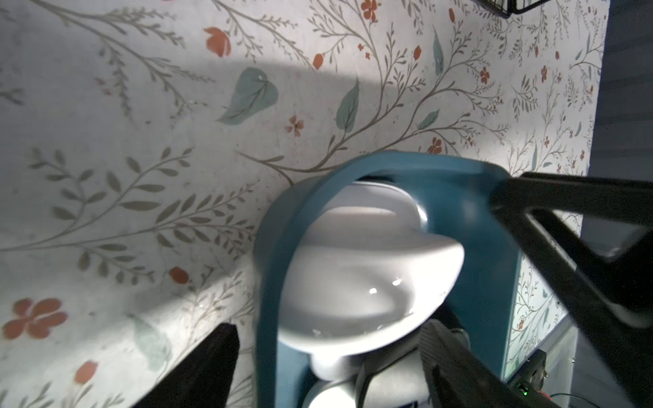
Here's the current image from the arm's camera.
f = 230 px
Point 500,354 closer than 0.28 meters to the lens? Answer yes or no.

yes

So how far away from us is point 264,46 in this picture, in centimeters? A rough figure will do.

12 centimeters

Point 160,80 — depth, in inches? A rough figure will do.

4 inches

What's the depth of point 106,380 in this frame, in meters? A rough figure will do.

0.10 meters

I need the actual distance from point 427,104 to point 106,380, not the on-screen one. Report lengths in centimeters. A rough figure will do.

24 centimeters

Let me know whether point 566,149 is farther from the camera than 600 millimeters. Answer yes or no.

no

